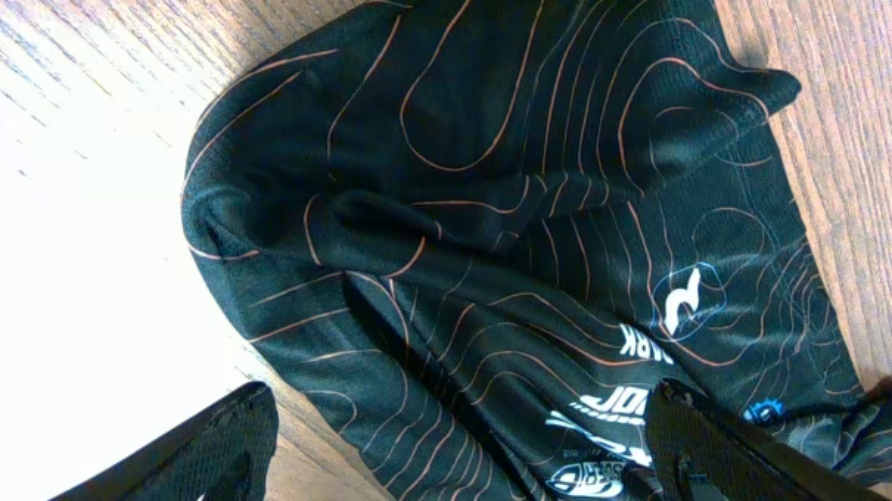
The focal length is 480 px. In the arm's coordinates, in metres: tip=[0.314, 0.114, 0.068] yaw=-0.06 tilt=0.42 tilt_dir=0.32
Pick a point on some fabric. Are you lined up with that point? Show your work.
Fabric: pixel (493, 223)
Where the gripper would land: (376, 277)
Offset right in the picture ≈ 0.044 m
Offset up in the picture ≈ 0.013 m
Picture right, in the arm's axes = (cos(yaw), sin(yaw)) = (cos(-0.06), sin(-0.06)) = (0.998, -0.060)
Picture up, in the arm's axes = (-sin(yaw), cos(yaw)) = (0.060, 0.998)
Move = offset right * picture right + offset up * picture up = 0.044 * (0.998, -0.060) + 0.013 * (0.060, 0.998) = (0.045, 0.010) m
Goal = tip + move = (0.314, 0.114) + (0.045, 0.010) = (0.359, 0.124) m
Distance to move = sqrt(0.045^2 + 0.010^2) = 0.046 m
Lined up (within 0.02 m)? 0.046 >= 0.02, so no
